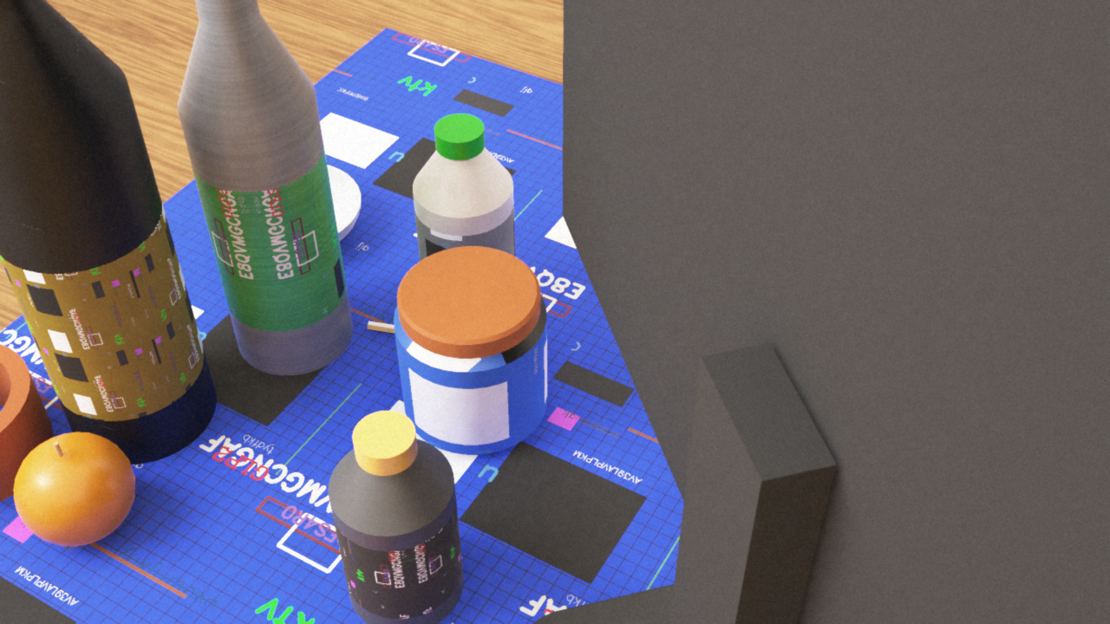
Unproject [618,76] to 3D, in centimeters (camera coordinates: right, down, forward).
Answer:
(2.9, -10.5, 55.4)

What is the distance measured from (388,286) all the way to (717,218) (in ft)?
1.423

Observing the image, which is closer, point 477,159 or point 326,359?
point 477,159

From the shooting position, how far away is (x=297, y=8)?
107.17 inches

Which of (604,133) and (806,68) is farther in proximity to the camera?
(604,133)

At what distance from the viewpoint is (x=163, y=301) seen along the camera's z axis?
0.683 meters

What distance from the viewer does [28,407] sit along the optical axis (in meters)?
0.718

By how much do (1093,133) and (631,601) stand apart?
0.470 meters

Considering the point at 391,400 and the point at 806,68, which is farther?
the point at 391,400

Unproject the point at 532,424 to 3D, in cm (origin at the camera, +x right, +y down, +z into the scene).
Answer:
(-1.4, 6.8, 74.7)

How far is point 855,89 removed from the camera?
33.0cm

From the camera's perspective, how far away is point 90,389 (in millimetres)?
696

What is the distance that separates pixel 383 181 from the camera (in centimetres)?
93.8

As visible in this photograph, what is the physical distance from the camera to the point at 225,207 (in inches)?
27.61

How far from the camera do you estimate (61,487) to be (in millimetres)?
663

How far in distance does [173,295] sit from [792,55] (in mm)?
438

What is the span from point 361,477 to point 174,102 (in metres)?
2.041
